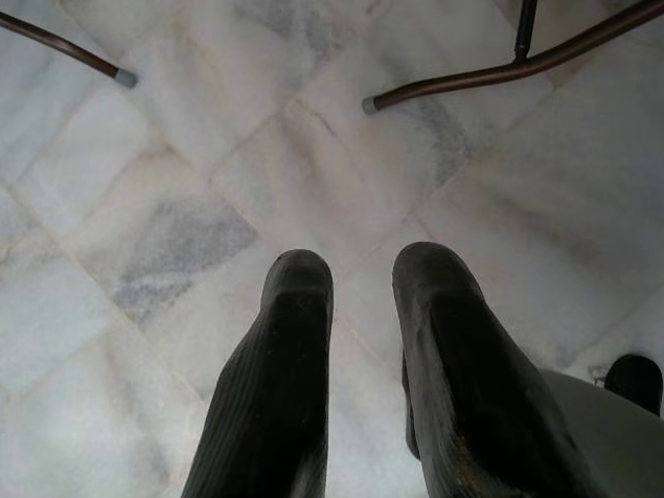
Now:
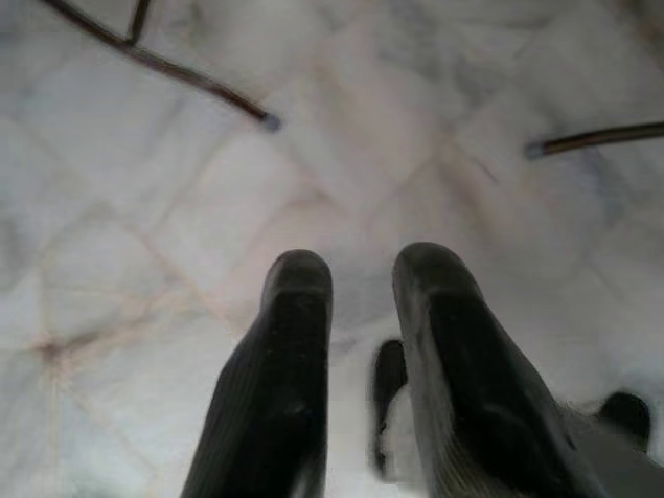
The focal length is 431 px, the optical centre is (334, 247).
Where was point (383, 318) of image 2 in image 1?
[215, 266]
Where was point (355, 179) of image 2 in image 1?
[200, 132]
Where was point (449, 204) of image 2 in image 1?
[286, 157]
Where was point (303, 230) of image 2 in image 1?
[150, 181]
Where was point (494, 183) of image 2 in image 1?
[334, 138]
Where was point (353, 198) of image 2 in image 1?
[198, 150]
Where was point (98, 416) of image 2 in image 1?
out of view
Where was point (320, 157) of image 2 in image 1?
[171, 111]
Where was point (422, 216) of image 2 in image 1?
[259, 168]
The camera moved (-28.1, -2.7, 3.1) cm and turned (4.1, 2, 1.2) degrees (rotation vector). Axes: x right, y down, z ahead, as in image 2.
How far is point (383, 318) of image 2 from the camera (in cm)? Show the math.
Same point in image 1: (215, 266)
Lens distortion: small
Without the rotation = (215, 266) rotated by (-4.1, -2, -1.2) degrees = (199, 300)
Shift in x = 199 - 383 = -184 px
Pixels from centre = 199 - 334 = -135 px
Depth = (focal length * move right - pixels from centre * move ahead) / shift = (431 * (-28.1) - (-135) * 3.1) / (-184) = (-12111.1 - (-418.5)) / (-184) = -11692.6 / (-184) = 63.5 cm
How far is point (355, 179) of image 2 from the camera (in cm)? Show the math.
Same point in image 1: (200, 132)
Lens distortion: small
Without the rotation = (200, 132) rotated by (-4.1, -2, -1.2) degrees = (184, 166)
Shift in x = 184 - 355 = -171 px
Pixels from centre = 184 - 334 = -150 px
Depth = (focal length * move right - pixels from centre * move ahead) / shift = (431 * (-28.1) - (-150) * 3.1) / (-171) = (-12111.1 - (-465)) / (-171) = -11646.1 / (-171) = 68.1 cm
